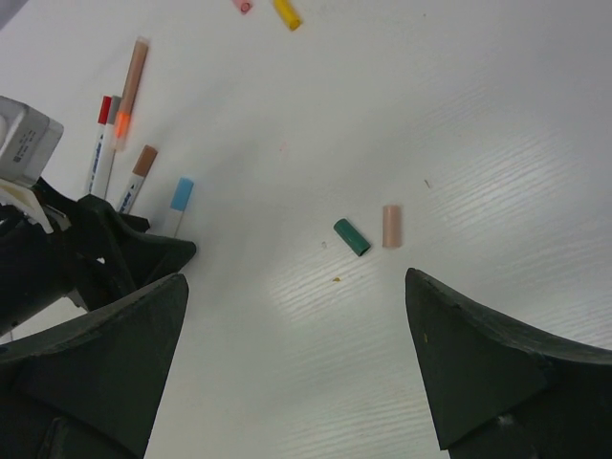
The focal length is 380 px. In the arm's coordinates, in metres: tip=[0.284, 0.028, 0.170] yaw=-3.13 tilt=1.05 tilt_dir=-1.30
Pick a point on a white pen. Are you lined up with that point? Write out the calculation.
White pen: at (141, 169)
Spot straight below the gripper: (381, 279)
Offset right in the picture ~ -0.234 m
Offset up in the picture ~ 0.110 m
Picture right, in the arm's axes = (cos(yaw), sin(yaw)) = (cos(-3.13), sin(-3.13)) = (-1.000, -0.012)
Picture up, in the arm's axes = (-sin(yaw), cos(yaw)) = (0.012, -1.000)
Move = offset right * picture right + offset up * picture up = -0.234 * (-1.000, -0.012) + 0.110 * (0.012, -1.000) = (0.235, -0.107) m
New position = tip + move = (0.284, 0.028) + (0.235, -0.107) = (0.519, -0.079) m
Length of the move = sqrt(0.235**2 + (-0.107)**2) = 0.258 m
Lined up (within 0.02 m)? 0.258 >= 0.02, so no
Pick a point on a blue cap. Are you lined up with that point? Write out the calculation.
Blue cap: at (185, 185)
Spot straight below the gripper: (381, 279)
Offset right in the picture ~ -0.180 m
Offset up in the picture ~ 0.088 m
Picture right, in the arm's axes = (cos(yaw), sin(yaw)) = (cos(-3.13), sin(-3.13)) = (-1.000, -0.012)
Picture up, in the arm's axes = (-sin(yaw), cos(yaw)) = (0.012, -1.000)
Move = offset right * picture right + offset up * picture up = -0.180 * (-1.000, -0.012) + 0.088 * (0.012, -1.000) = (0.181, -0.086) m
New position = tip + move = (0.284, 0.028) + (0.181, -0.086) = (0.465, -0.058) m
Length of the move = sqrt(0.181**2 + (-0.086)**2) = 0.200 m
Lined up (within 0.02 m)? 0.200 >= 0.02, so no
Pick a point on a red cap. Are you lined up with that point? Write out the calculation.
Red cap: at (107, 99)
Spot straight below the gripper: (381, 279)
Offset right in the picture ~ -0.281 m
Offset up in the picture ~ 0.190 m
Picture right, in the arm's axes = (cos(yaw), sin(yaw)) = (cos(-3.13), sin(-3.13)) = (-1.000, -0.012)
Picture up, in the arm's axes = (-sin(yaw), cos(yaw)) = (0.012, -1.000)
Move = offset right * picture right + offset up * picture up = -0.281 * (-1.000, -0.012) + 0.190 * (0.012, -1.000) = (0.283, -0.187) m
New position = tip + move = (0.284, 0.028) + (0.283, -0.187) = (0.567, -0.159) m
Length of the move = sqrt(0.283**2 + (-0.187)**2) = 0.339 m
Lined up (within 0.02 m)? 0.339 >= 0.02, so no
